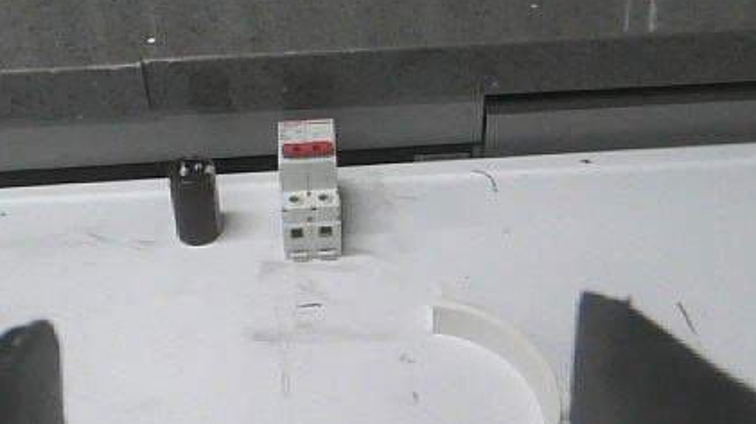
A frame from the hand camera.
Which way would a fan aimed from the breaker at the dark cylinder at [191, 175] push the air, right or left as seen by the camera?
Left.
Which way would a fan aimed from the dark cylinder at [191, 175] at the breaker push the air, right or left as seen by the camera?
Right.
